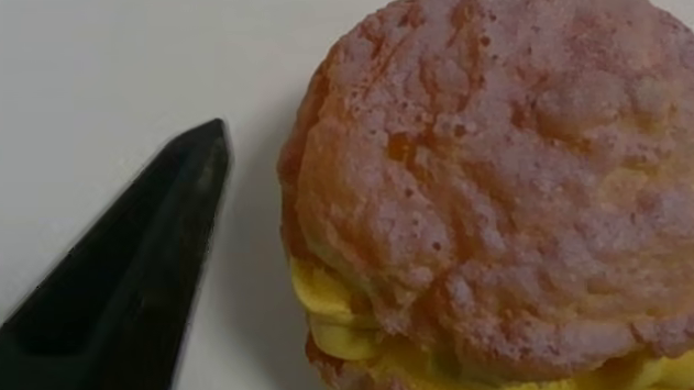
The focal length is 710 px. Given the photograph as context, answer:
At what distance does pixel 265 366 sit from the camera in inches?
5.57

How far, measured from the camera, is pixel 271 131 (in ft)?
0.488

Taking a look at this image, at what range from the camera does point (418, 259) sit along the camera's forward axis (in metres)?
0.081

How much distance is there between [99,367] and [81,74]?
0.317 ft

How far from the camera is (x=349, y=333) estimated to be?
0.319ft

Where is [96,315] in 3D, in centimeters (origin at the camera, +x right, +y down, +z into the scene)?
(-2.8, 1.3, 8.4)

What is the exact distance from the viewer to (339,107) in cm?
8.6

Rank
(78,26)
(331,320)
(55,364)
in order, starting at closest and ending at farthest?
(55,364) → (331,320) → (78,26)

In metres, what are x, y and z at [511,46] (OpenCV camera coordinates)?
(0.019, -0.017, 0.080)

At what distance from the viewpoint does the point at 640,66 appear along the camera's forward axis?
7.6 centimetres

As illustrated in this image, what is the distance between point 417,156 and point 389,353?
0.097ft

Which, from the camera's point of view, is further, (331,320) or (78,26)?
(78,26)

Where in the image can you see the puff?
(525, 234)

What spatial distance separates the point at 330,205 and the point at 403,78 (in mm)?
17

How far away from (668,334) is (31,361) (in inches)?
2.69

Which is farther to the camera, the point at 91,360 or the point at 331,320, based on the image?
the point at 331,320

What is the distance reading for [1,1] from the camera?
0.531 ft

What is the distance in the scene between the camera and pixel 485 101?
0.079 metres
